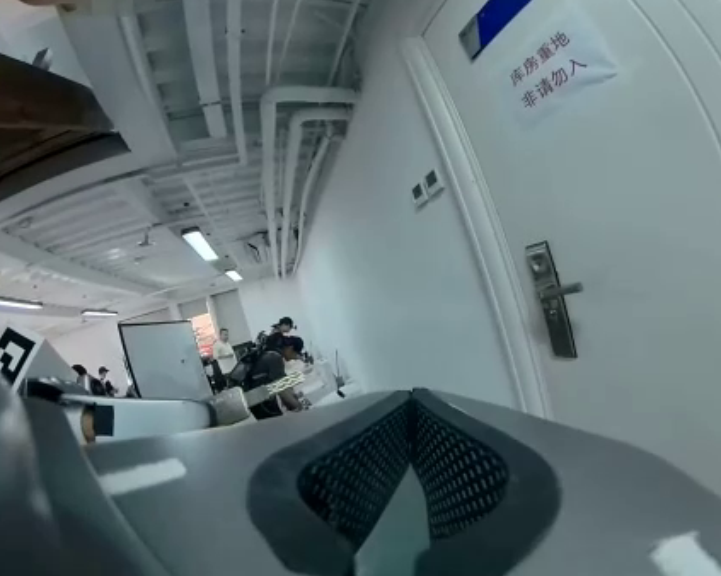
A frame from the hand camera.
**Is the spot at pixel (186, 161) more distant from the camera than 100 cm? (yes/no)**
yes

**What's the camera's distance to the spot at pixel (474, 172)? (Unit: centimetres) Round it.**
69 cm

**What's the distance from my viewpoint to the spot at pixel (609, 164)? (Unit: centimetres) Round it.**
33 cm

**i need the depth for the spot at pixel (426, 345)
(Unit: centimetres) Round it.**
128 cm

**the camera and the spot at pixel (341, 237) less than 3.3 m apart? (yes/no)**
yes

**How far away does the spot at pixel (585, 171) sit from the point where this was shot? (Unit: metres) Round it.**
0.39 m

